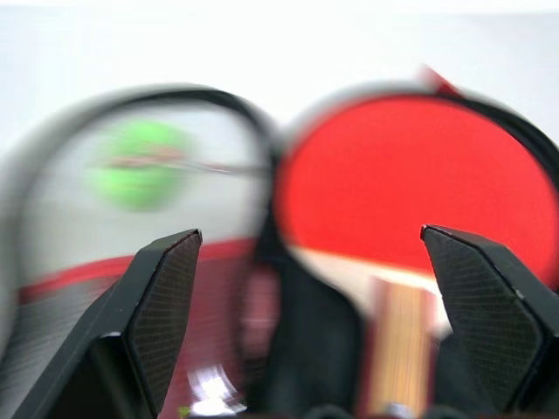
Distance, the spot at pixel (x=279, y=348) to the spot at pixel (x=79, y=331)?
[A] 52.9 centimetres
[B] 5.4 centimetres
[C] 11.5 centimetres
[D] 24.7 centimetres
C
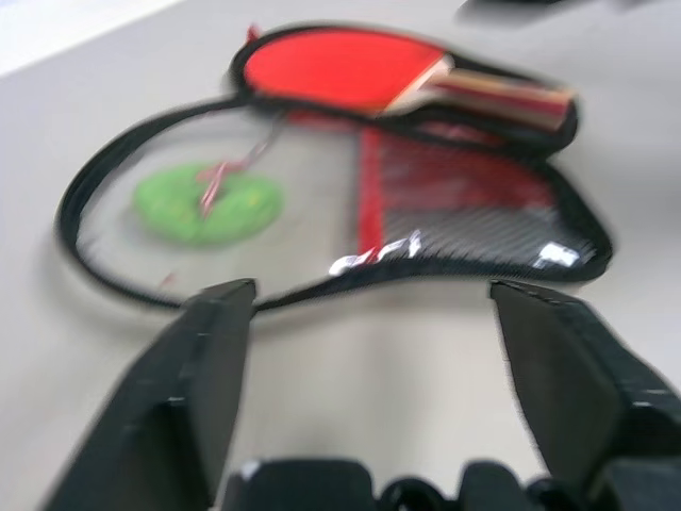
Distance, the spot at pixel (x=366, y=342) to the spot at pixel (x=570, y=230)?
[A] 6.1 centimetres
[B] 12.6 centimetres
B
